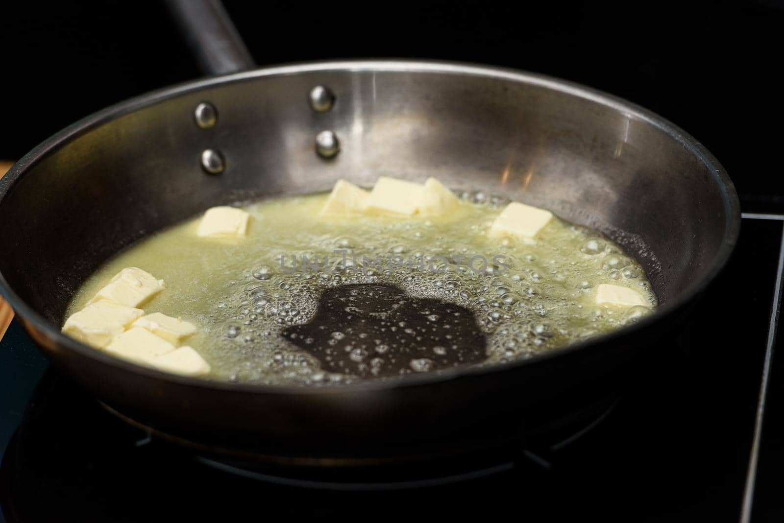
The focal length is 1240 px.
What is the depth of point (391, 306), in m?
0.43
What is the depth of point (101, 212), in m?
0.48
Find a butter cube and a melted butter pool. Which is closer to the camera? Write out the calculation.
Butter cube: at (100, 322), depth ≈ 40.9 cm
Melted butter pool: at (404, 278), depth ≈ 45.2 cm
Compare the depths: 40.9 < 45.2
Closer to the camera: butter cube
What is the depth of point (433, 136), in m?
0.52
